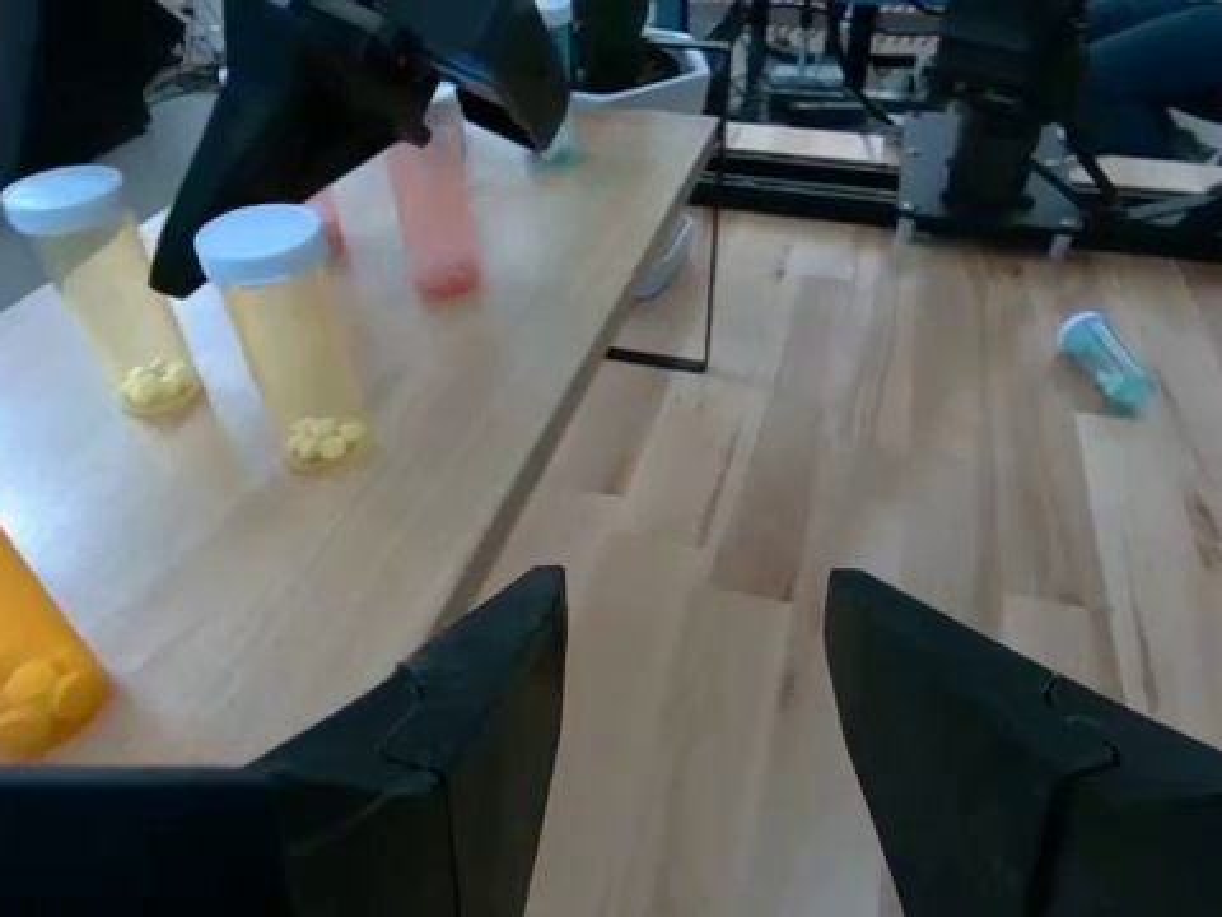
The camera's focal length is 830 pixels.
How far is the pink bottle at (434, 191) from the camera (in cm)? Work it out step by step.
Actual size ≈ 2.4 cm
Opposite edges: (392, 196), (470, 188)
Apparent size = √((470 - 392)² + (196 - 188)²) = 78 px
Depth = focal length × actual size / apparent size = 830 × 2.4 / 78 = 25.5 cm
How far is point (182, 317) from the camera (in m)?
0.26
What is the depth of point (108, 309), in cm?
20.4
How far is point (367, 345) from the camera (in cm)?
25.0
